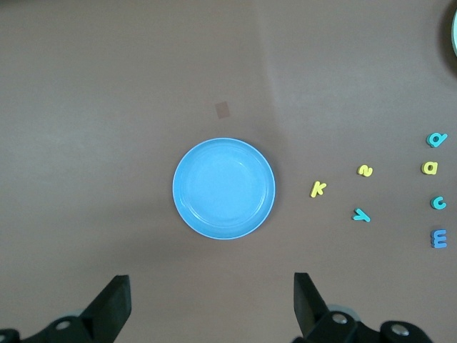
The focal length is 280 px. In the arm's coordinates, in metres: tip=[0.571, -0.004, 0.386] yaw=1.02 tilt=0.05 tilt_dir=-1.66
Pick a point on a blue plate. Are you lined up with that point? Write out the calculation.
Blue plate: at (224, 187)
Where the gripper would land: (235, 183)
Gap right in the picture ≈ -0.021 m
Gap up in the picture ≈ -0.007 m
Picture right, in the arm's axes = (cos(yaw), sin(yaw)) = (cos(1.02), sin(1.02)) = (0.523, 0.852)
Picture up, in the arm's axes = (-sin(yaw), cos(yaw)) = (-0.852, 0.523)
Move = gap right × picture right + gap up × picture up = -0.021 × (0.523, 0.852) + (-0.007) × (-0.852, 0.523) = (-0.005, -0.022) m
Goal = tip + move = (0.571, -0.004) + (-0.005, -0.022) = (0.566, -0.026) m
Length of the move = √((-0.005)² + (-0.022)²) = 0.023 m
Lined up (within 0.02 m)? 0.023 ≥ 0.02, so no
